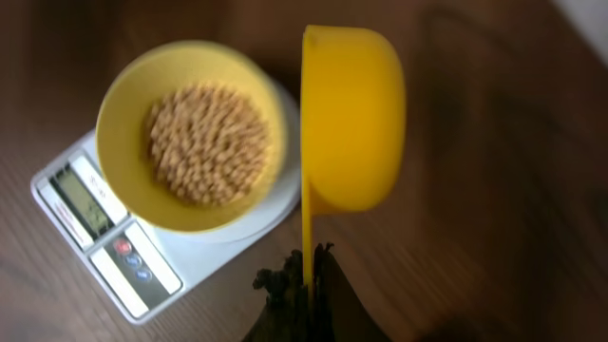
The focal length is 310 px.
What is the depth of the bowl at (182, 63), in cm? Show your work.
Real size ≈ 12.0 cm
Edge pixels: (96, 136), (285, 136)
Size in pixels = 285 - 96 = 189 px
Depth = focal length · real size / size in pixels = 310 · 12.0 / 189 = 19.7 cm
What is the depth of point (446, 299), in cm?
28.4
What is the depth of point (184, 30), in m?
0.276
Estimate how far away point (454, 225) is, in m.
0.285
